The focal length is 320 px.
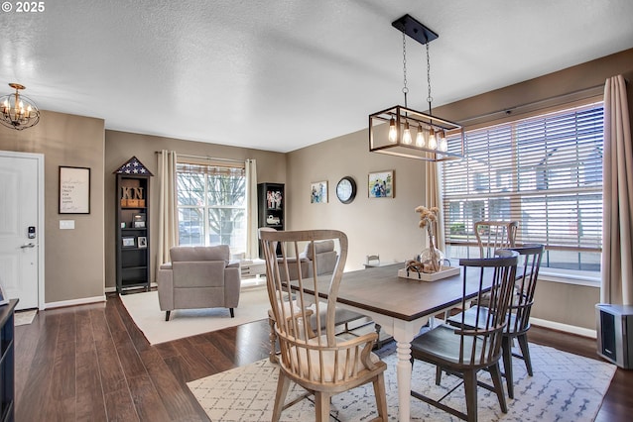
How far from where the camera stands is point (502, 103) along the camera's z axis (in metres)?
3.71

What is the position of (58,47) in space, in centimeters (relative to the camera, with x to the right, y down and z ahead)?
(-219, -139, 269)

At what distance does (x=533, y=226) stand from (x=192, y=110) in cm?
448

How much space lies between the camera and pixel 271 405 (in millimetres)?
2076

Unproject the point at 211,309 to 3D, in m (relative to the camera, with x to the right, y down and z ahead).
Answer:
(-1.39, 1.31, 4.22)

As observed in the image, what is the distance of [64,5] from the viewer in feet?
7.16

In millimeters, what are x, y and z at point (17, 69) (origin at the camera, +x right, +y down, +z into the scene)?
(-2911, -1376, 3088)

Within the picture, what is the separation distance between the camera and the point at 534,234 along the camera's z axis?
11.5 ft

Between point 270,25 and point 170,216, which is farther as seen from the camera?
point 170,216

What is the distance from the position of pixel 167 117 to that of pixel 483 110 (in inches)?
170

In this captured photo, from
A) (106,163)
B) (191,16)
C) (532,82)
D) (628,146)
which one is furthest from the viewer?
(106,163)

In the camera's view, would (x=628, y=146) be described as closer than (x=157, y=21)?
No

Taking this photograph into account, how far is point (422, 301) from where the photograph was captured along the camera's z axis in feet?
5.72

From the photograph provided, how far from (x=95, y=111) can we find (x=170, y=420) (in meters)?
4.21

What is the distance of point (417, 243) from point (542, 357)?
6.84ft

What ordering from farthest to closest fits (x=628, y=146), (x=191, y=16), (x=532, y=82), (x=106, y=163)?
(x=106, y=163) > (x=532, y=82) > (x=628, y=146) > (x=191, y=16)

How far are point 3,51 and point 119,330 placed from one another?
112 inches

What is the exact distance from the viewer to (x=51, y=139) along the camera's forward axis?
437cm

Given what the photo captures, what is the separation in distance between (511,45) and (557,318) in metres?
2.76

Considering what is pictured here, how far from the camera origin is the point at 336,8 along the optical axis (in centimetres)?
224

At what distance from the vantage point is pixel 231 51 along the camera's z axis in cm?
282

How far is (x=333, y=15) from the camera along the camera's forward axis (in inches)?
91.0

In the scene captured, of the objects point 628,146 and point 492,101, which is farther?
point 492,101
